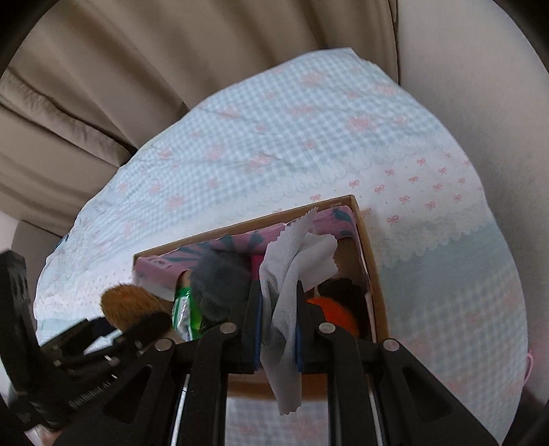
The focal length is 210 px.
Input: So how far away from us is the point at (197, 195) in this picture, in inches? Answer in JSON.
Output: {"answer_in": 14.8}
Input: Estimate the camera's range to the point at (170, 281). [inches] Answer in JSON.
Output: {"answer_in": 11.9}
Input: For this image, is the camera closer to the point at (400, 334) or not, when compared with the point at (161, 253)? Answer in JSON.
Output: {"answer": true}
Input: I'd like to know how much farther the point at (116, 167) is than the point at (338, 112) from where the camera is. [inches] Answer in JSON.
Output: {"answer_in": 12.7}
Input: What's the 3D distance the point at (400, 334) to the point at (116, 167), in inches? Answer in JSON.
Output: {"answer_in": 37.8}
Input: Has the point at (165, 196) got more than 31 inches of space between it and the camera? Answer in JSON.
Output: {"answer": false}
